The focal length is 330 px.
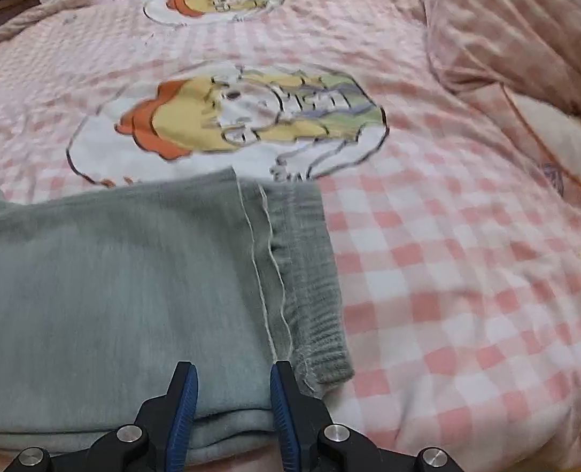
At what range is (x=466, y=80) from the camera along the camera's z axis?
0.336 metres

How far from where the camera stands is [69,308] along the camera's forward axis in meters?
0.146

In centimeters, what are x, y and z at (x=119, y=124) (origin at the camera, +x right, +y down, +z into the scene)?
(-17.7, -12.7, 30.8)

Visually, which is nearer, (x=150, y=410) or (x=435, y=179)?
(x=150, y=410)

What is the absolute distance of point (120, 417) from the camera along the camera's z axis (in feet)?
0.364

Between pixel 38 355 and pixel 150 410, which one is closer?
pixel 150 410

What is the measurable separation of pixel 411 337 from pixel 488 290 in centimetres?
6.9

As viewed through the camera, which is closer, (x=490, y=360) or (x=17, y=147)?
(x=490, y=360)

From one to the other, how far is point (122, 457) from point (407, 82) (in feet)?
1.357

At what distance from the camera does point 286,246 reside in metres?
0.160

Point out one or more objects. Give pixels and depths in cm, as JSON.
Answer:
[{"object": "checked bedspread", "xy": [450, 276], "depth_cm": 17.4}, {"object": "folded grey pants", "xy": [129, 302], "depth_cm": 15.0}]

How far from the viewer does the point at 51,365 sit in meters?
0.124

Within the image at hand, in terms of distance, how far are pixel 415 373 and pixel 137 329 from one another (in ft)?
0.441

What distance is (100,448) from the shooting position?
56 millimetres

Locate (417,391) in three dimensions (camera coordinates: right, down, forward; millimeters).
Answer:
(59, 65, 127)

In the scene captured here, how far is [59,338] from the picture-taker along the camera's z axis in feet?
0.440

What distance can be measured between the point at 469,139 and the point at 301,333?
0.924ft

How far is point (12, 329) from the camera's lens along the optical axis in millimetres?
135
